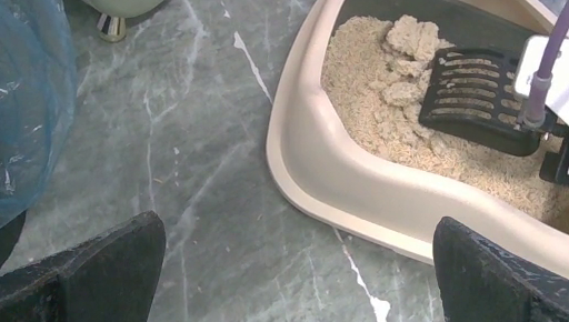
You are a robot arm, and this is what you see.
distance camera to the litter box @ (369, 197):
35.5 cm
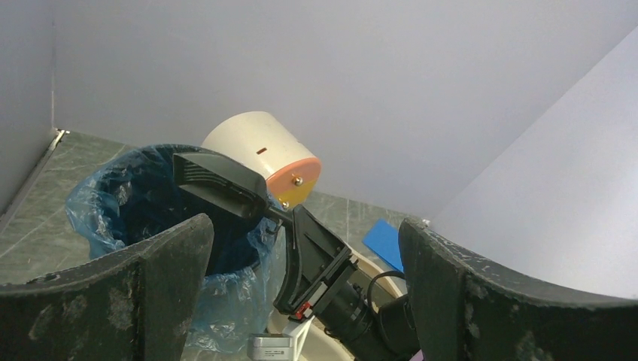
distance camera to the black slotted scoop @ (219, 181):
36.1 cm
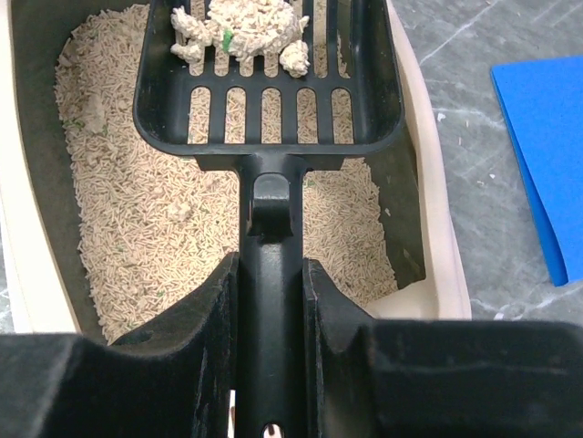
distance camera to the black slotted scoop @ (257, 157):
13.8 cm
